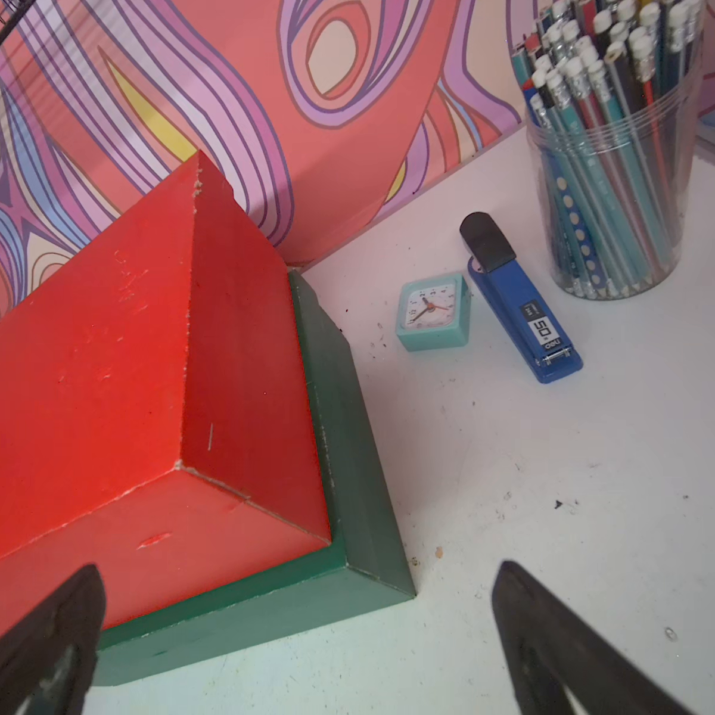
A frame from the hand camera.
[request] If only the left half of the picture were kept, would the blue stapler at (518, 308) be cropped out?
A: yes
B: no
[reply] A
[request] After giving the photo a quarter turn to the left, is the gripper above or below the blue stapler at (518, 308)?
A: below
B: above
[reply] A
